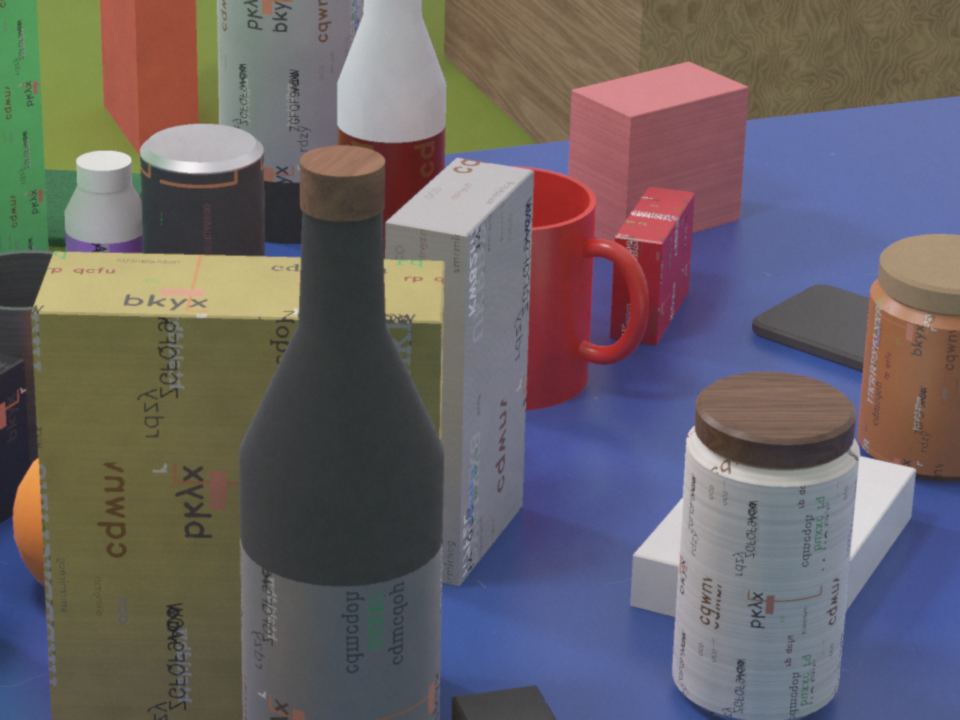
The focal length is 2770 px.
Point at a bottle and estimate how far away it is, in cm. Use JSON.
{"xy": [341, 485], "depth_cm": 99.3}
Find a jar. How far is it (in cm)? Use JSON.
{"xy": [765, 546], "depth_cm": 116.2}
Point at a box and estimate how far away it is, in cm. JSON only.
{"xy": [658, 258], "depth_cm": 153.3}
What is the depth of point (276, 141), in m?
1.647
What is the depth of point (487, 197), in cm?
127.1
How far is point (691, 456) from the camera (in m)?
1.174
